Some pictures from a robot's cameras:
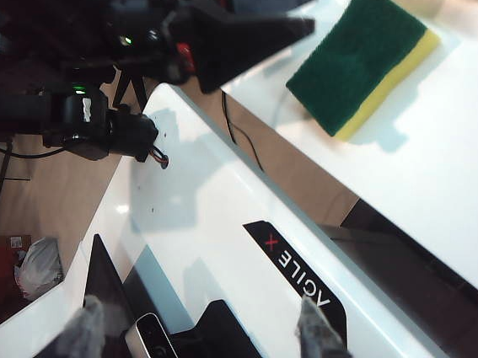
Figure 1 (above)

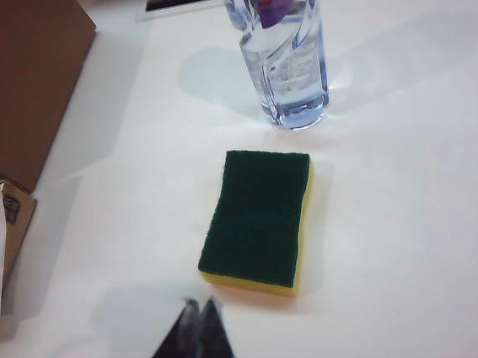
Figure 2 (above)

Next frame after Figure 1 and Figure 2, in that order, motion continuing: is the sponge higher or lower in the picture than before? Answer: Lower.
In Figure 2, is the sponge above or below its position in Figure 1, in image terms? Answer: Below.
